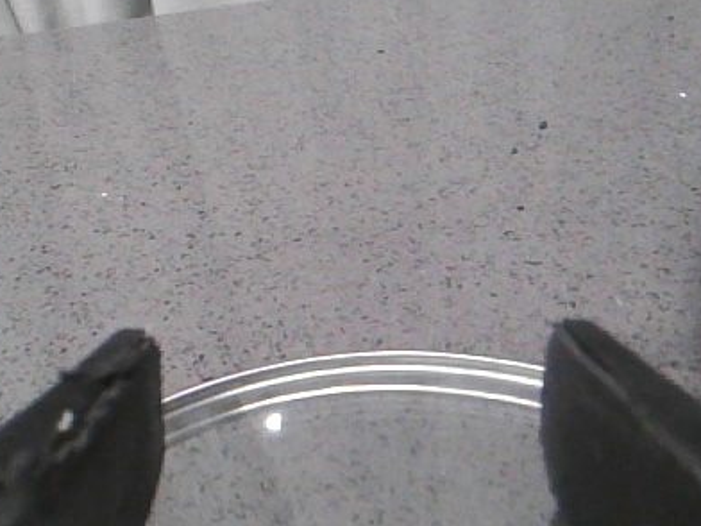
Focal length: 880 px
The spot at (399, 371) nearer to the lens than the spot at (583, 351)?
No

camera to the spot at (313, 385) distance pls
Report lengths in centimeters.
25.7 centimetres

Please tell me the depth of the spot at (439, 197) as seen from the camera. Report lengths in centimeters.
33.4 centimetres

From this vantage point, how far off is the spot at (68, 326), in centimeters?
28.5 centimetres

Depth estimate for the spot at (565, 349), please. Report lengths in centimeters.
10.7 centimetres

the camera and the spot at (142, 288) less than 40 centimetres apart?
Yes

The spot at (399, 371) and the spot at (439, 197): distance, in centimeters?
9.5 centimetres

